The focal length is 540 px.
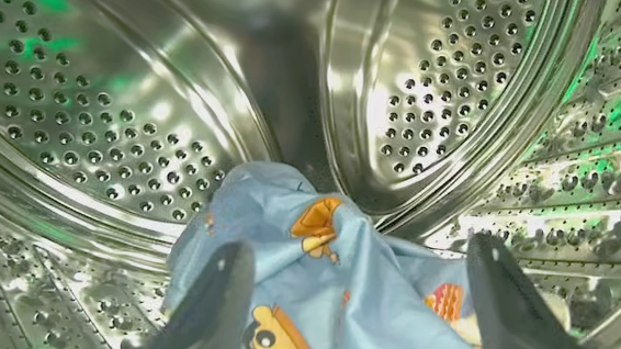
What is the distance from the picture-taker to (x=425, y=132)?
1.530 feet

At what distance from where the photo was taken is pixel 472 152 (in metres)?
0.46

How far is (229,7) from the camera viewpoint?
15.65 inches

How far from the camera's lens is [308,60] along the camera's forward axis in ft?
1.38

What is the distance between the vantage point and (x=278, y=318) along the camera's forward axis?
0.772 ft

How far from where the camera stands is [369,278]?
223 millimetres

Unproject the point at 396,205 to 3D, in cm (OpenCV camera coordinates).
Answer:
(7.8, 2.9, 48.3)

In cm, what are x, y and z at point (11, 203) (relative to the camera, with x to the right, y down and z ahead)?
(-22.3, 2.2, 43.3)

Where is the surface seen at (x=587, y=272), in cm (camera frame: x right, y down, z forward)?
(18.0, 6.5, 33.5)

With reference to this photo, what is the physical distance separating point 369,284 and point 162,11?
27.7cm

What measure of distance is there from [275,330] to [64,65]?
11.61 inches

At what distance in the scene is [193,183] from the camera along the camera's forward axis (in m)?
0.47

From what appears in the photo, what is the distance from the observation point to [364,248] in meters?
0.23

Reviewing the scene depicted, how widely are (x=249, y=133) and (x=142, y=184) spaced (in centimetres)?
10.1

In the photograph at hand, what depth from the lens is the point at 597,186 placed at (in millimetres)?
358

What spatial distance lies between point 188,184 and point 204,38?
0.413 ft
